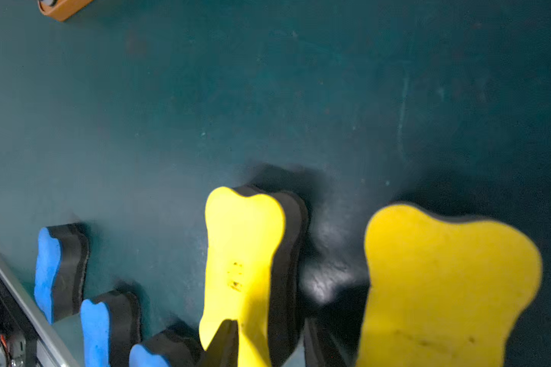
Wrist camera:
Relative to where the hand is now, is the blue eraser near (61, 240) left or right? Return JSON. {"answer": "left"}
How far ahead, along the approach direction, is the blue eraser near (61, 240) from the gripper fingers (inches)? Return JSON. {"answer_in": 3.7}
